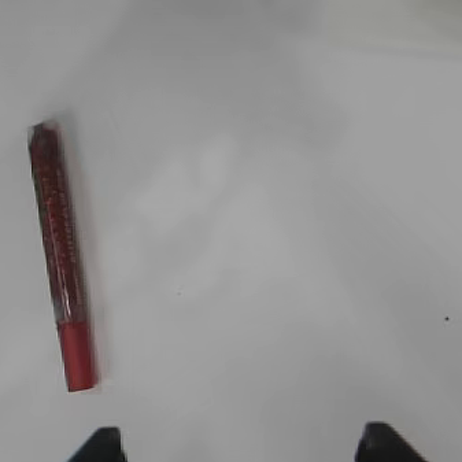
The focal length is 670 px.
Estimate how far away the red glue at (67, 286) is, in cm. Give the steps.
True size ≈ 13.0 cm
Edge pixels: (42, 122), (84, 390)
Size in pixels = √((84 − 42)² + (390 − 122)²) = 271 px
Distance = focal length × true size ÷ size in pixels = 670 × 13.0 ÷ 271 = 32.1 cm
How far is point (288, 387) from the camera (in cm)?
31.1
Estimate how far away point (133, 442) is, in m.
0.326
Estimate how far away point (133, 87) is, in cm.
32.5
